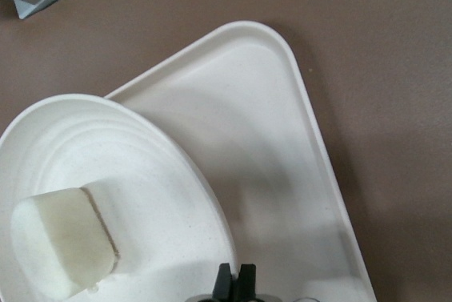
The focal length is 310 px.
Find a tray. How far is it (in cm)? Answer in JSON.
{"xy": [275, 159], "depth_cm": 17.1}
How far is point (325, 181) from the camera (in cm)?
16.2
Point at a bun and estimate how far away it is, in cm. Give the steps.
Pixel: (63, 243)
Opposite edges: (42, 193), (81, 291)
Span in pixels = √((81 - 42)² + (291 - 193)²) = 105 px
Real span ≈ 5.7 cm
Depth = focal length × real span / span in pixels = 310 × 5.7 / 105 = 16.8 cm
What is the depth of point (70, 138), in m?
0.176
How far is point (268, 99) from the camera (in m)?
0.168
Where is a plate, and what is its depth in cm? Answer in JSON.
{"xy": [152, 175], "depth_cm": 17.2}
